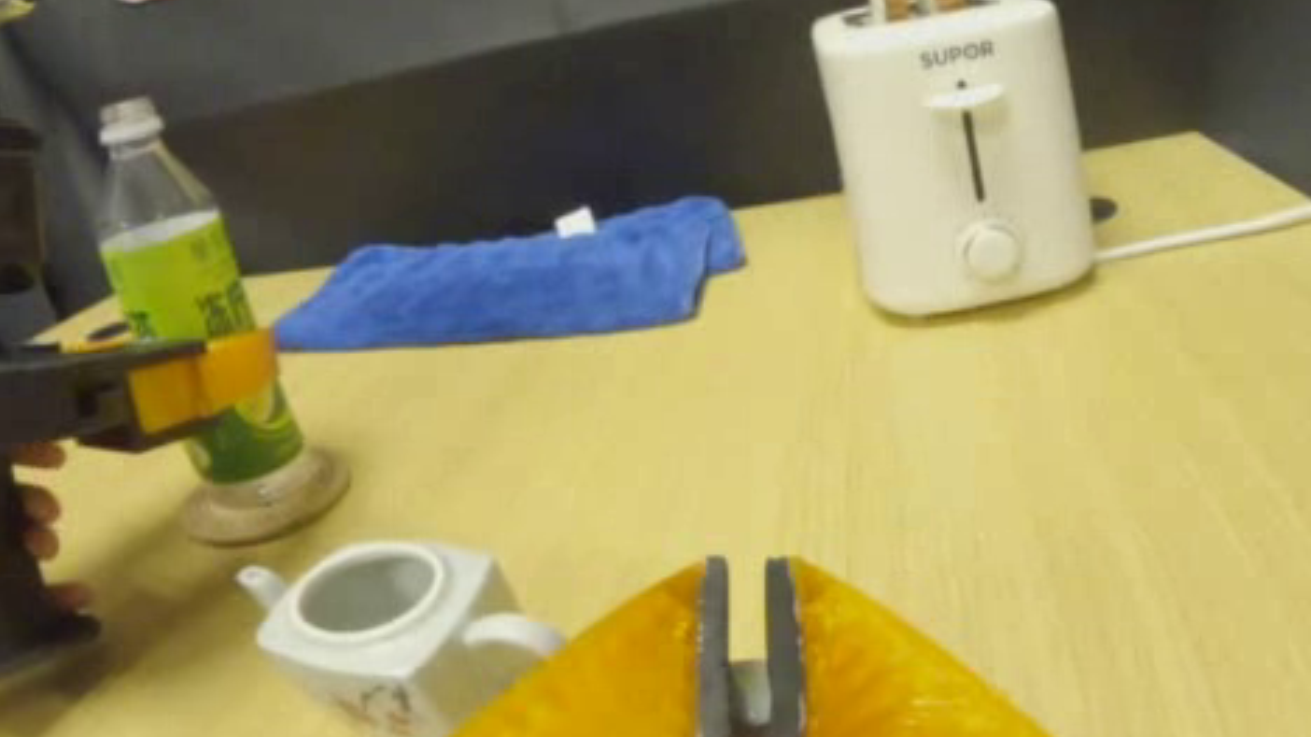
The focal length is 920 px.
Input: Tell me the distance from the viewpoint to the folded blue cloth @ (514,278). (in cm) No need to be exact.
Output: It's about 65 cm away.
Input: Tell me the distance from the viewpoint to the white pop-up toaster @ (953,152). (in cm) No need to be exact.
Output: It's about 45 cm away.
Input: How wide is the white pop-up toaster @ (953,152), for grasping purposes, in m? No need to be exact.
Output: Something like 0.12 m.
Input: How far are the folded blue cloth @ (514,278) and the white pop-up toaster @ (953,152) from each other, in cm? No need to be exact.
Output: Roughly 35 cm in a straight line.
